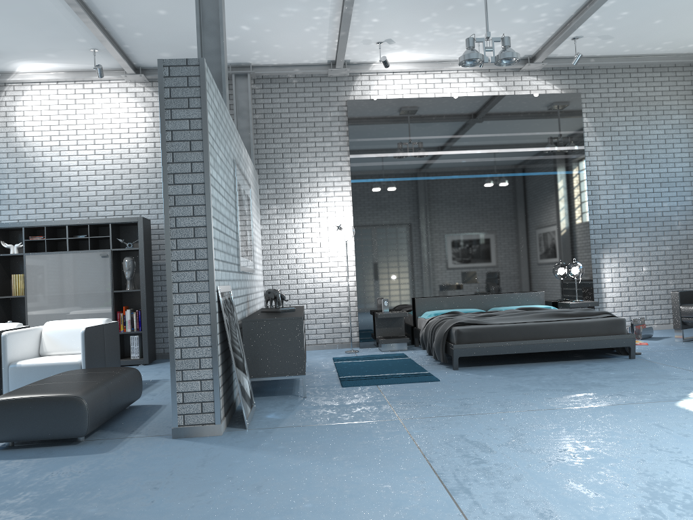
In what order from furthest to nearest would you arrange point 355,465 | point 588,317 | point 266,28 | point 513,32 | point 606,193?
point 606,193 > point 513,32 > point 266,28 > point 588,317 > point 355,465

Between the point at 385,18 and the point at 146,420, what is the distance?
16.9 feet

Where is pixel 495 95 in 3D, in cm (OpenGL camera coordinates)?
(213, 235, -861)

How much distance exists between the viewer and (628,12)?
721 centimetres

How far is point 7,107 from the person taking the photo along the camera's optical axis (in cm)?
830

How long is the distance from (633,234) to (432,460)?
6950 mm

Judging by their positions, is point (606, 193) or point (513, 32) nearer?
point (513, 32)

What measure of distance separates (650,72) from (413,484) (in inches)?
329

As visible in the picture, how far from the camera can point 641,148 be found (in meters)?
8.88

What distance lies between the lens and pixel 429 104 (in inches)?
336

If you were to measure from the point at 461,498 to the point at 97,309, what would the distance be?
249 inches

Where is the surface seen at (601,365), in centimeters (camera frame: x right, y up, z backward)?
(250, -104, -588)

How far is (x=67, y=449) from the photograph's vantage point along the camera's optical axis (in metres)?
3.76

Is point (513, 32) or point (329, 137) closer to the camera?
point (513, 32)

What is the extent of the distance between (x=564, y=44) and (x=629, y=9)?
109cm

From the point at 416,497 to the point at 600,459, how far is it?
106cm

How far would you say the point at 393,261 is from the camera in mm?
8427

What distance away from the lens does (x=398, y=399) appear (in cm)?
477

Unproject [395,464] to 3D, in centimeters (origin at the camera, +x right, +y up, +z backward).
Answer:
(26, -107, -313)

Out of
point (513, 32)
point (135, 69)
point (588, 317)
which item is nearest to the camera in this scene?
point (588, 317)

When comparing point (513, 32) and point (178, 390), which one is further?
point (513, 32)

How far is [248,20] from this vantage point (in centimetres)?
690

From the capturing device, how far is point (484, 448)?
3.33m
